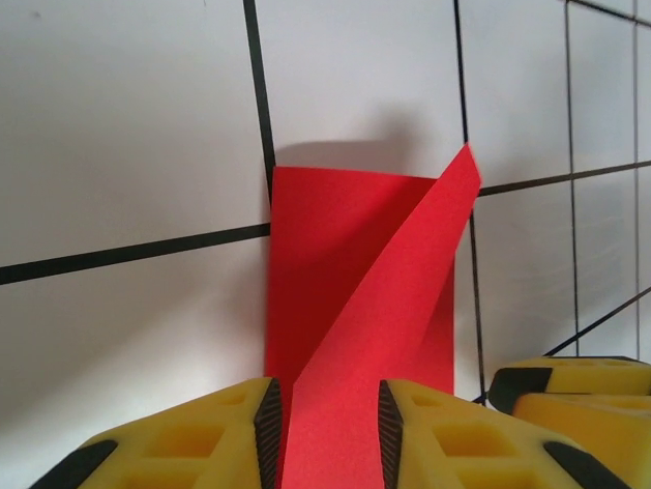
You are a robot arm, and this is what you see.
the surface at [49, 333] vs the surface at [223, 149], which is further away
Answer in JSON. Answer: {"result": "surface at [223, 149]"}
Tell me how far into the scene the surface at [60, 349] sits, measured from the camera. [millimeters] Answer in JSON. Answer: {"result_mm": 99}
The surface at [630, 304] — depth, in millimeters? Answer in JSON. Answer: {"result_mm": 307}
